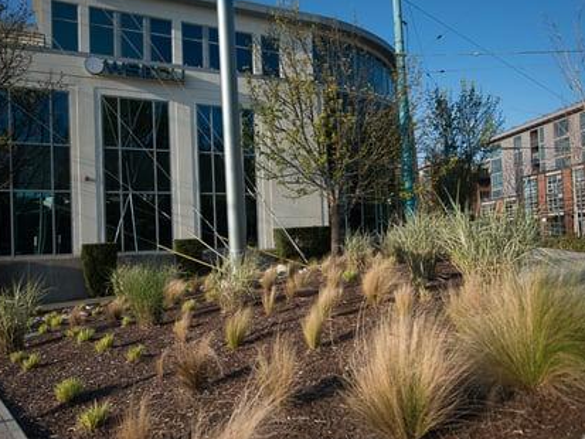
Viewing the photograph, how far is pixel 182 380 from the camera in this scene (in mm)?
5188

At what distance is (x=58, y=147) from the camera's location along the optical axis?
20.3 meters

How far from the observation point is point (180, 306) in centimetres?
998

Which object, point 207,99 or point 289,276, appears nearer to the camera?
point 289,276

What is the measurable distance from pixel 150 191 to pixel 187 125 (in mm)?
2968

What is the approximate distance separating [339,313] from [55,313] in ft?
24.6

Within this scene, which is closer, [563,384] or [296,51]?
[563,384]

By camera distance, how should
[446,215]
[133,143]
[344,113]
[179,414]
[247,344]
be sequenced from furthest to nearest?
[133,143], [344,113], [446,215], [247,344], [179,414]

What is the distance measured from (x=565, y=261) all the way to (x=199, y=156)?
16.8 metres

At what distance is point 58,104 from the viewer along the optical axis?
2043 cm

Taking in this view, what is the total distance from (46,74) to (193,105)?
17.4 feet

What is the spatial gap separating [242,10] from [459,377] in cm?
2378

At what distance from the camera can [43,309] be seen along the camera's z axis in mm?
15042

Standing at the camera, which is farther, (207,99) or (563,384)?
(207,99)

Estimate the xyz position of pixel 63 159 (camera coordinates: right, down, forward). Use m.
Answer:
(-8.01, -2.09, 20.29)

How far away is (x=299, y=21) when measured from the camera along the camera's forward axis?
14887 millimetres

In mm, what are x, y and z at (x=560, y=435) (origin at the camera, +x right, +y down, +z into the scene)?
(1631, 1316, 3483)

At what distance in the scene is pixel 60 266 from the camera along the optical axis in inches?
760

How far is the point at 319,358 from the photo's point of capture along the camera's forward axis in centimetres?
546

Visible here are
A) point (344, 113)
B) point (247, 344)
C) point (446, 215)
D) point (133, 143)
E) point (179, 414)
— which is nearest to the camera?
point (179, 414)

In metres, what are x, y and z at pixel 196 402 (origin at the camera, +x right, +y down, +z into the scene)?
(-0.81, 1.55, 4.85)

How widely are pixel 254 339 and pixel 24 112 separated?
16.2 metres

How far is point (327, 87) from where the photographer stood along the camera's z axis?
12786 millimetres
